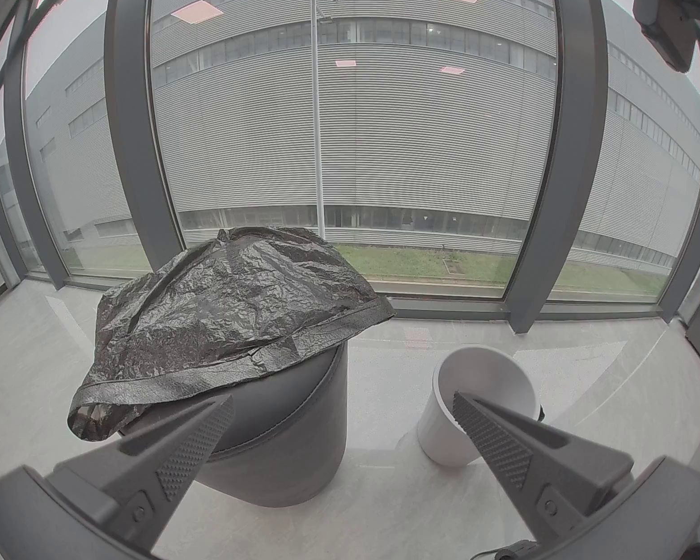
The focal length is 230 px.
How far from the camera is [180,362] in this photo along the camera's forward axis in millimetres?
172

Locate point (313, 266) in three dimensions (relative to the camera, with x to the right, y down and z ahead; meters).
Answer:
(-0.044, -0.016, 0.282)

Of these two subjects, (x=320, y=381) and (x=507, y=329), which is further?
(x=507, y=329)

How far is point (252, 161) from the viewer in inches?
27.38

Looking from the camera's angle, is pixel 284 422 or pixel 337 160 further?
pixel 337 160

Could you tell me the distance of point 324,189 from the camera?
738mm

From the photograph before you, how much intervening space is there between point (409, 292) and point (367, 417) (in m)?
0.519

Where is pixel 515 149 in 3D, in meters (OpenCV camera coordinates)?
(0.542, -0.425, 0.605)

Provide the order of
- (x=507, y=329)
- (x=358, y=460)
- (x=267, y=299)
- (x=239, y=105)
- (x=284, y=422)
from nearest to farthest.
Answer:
(x=284, y=422) → (x=267, y=299) → (x=358, y=460) → (x=239, y=105) → (x=507, y=329)

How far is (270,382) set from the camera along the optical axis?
6.97 inches

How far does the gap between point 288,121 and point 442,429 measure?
892 mm

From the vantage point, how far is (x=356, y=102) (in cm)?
58.7

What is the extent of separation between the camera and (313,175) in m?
0.715

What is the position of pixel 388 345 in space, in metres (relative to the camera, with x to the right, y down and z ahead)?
(0.134, 0.225, 0.782)

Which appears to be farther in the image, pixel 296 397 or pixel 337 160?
pixel 337 160

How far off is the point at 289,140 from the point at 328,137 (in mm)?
125

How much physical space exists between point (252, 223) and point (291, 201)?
0.599 ft

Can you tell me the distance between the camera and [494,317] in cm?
86.5

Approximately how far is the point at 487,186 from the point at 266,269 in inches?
29.82

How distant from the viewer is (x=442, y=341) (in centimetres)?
79.4

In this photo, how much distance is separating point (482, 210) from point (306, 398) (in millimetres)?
812

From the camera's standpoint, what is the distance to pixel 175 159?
2.237ft

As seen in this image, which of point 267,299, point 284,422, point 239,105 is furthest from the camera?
point 239,105
